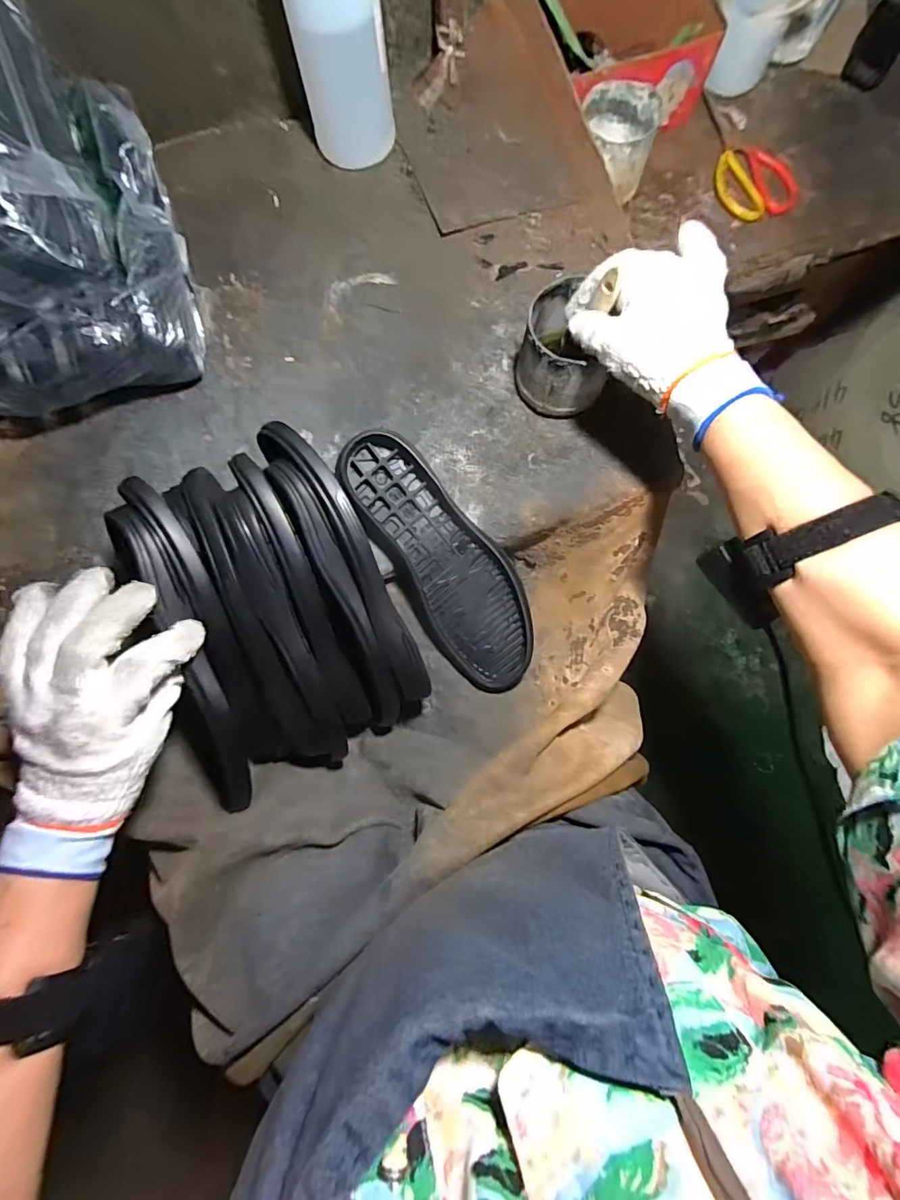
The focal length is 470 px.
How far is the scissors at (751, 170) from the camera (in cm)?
59.3
